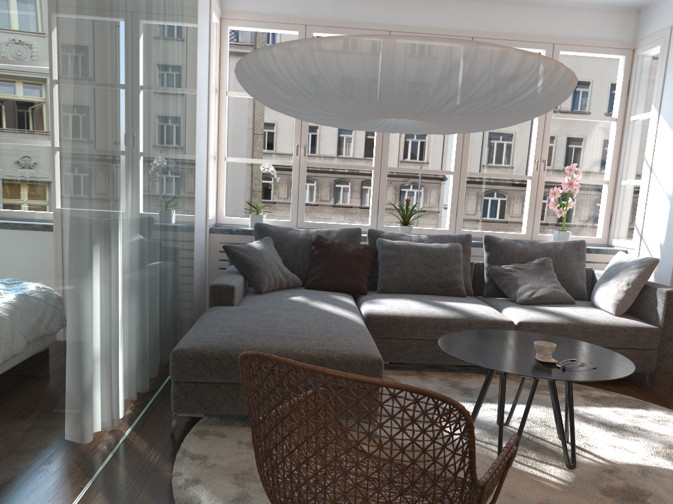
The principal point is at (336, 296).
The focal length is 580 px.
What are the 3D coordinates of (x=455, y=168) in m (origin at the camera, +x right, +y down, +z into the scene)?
(1.02, -1.09, 4.98)

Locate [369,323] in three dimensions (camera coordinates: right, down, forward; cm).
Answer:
(20, 18, 362)

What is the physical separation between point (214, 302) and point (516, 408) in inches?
72.8

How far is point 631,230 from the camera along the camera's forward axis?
146ft

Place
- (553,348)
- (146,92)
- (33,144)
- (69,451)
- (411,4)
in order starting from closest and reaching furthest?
(33,144) → (69,451) → (553,348) → (146,92) → (411,4)

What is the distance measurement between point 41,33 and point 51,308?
79 cm

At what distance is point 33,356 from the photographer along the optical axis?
167 cm

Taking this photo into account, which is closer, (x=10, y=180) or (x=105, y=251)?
(x=10, y=180)

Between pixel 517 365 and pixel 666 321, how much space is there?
1917 mm

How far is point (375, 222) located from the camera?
5.03 m

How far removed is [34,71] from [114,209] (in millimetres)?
774

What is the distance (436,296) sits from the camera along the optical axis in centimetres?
421

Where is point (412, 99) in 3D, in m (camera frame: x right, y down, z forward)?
(0.28, -0.71, 2.11)

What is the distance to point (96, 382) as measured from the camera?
221cm

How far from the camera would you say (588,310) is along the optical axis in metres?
4.01

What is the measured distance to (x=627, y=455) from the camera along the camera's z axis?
106 inches

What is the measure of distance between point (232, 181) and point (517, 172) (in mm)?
28447

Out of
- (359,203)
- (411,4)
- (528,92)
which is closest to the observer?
(528,92)

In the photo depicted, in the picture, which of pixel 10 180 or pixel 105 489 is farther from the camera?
pixel 105 489

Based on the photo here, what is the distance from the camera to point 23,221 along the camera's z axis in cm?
157

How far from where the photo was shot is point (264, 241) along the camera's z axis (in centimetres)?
424

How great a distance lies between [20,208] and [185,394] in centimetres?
129
